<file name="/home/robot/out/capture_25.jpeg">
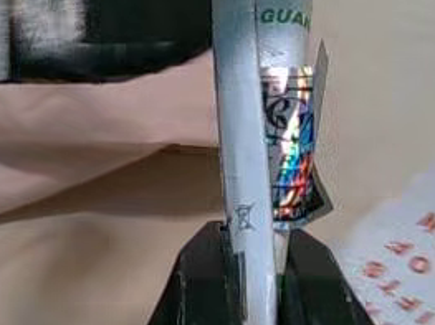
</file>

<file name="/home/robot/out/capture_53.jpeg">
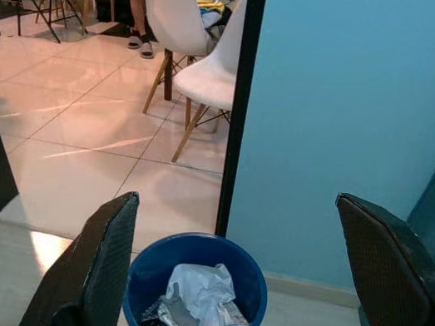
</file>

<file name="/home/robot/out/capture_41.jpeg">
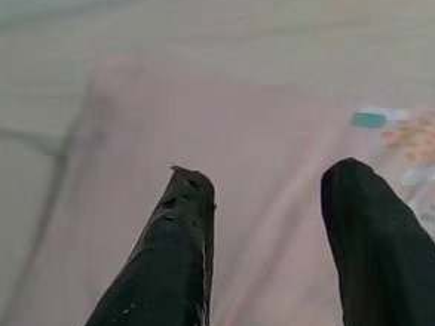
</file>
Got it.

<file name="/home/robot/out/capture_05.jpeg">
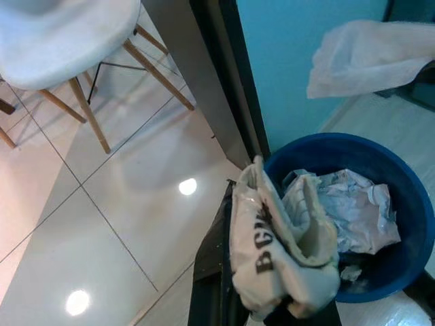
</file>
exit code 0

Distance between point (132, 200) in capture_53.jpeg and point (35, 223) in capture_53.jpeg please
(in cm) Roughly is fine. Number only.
116
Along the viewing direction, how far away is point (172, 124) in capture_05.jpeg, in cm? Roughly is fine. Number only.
100
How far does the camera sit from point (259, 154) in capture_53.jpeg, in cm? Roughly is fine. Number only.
75
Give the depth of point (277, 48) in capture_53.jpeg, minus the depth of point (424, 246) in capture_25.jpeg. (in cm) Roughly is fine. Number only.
35
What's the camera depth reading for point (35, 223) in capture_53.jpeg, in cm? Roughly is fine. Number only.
110
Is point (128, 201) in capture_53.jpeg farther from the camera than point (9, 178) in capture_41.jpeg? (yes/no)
no
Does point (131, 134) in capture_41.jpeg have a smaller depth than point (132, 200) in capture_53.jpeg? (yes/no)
no
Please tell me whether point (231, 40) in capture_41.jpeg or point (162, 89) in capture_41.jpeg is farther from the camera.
point (231, 40) in capture_41.jpeg
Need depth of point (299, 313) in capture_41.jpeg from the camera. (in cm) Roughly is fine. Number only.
34
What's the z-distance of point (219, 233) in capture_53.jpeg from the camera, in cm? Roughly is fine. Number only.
92
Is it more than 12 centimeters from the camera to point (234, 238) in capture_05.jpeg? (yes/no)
no
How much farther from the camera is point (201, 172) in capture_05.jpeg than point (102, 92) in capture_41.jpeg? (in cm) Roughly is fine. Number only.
34
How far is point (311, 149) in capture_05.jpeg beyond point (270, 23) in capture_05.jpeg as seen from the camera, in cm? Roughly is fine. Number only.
19
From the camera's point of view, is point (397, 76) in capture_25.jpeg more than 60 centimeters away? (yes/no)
no
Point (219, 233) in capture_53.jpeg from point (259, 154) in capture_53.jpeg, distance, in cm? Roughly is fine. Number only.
29
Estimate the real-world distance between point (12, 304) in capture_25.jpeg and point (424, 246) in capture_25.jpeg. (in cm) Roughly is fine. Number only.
19
